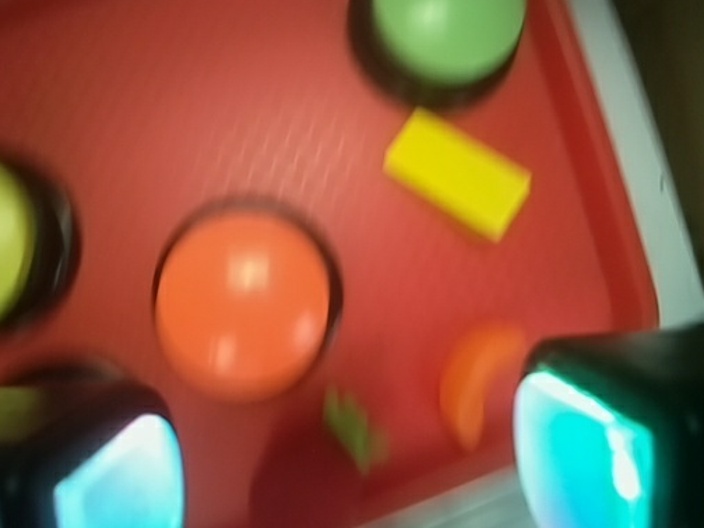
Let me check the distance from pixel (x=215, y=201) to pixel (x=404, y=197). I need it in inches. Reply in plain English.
distance from pixel (x=215, y=201) to pixel (x=404, y=197) is roughly 4 in

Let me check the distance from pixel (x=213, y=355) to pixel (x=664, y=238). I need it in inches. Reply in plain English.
distance from pixel (x=213, y=355) to pixel (x=664, y=238) is roughly 10 in

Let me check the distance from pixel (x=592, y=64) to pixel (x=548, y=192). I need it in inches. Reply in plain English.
distance from pixel (x=592, y=64) to pixel (x=548, y=192) is roughly 3 in

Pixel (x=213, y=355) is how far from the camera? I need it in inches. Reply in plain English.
The estimated depth of pixel (x=213, y=355) from the camera is 8 in.

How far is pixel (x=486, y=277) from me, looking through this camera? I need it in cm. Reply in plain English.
Pixel (x=486, y=277) is at a depth of 23 cm.

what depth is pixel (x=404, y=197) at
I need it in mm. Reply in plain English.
Looking through the camera, pixel (x=404, y=197) is about 227 mm away.

